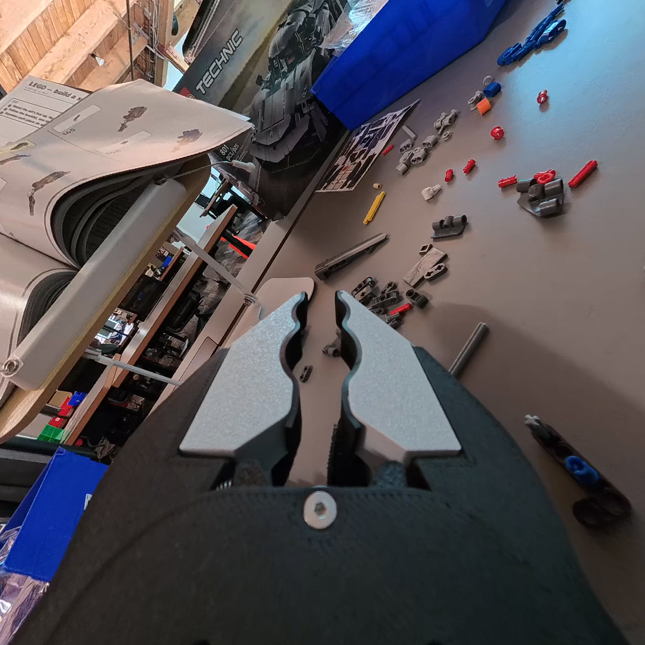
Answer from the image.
(1) Compared with point (387, 125), is the red pin at (401, 309) farther from the camera? Yes or no?
Solution: No
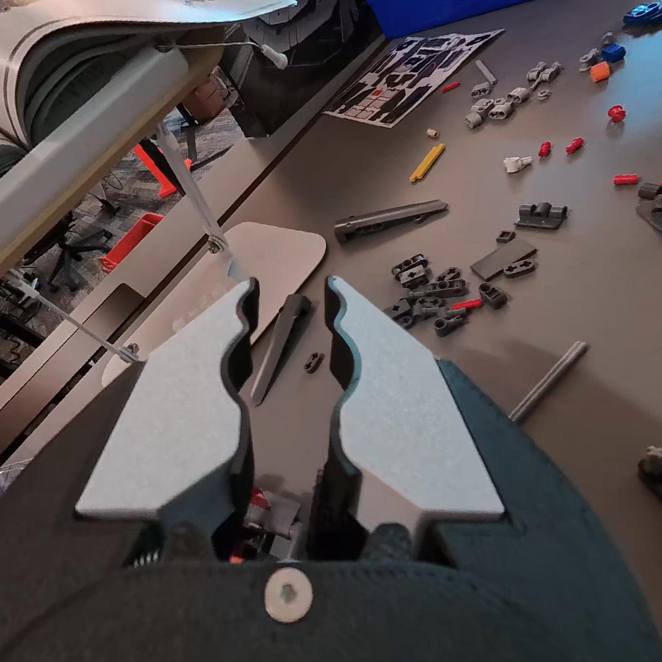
(2) Compared with the grey rod at (548, 381), is the small dark connector at (313, 362) farther from the camera? Yes or no?
Solution: Yes
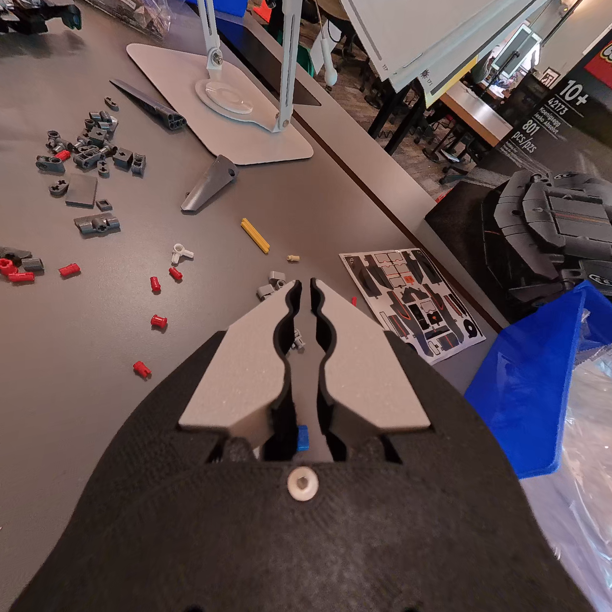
(3) Compared with the blue bin at (536, 381), is the printed box at (546, 231) farther from the camera? Yes or no?
Solution: Yes
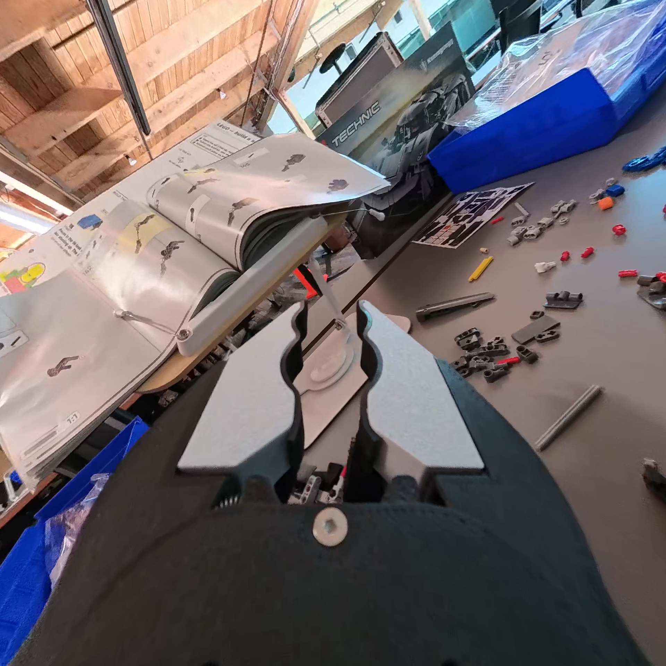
(4) Compared with the blue bin at (533, 137), is the white base plate at (324, 414) farther from the camera? Yes or no?
Solution: No
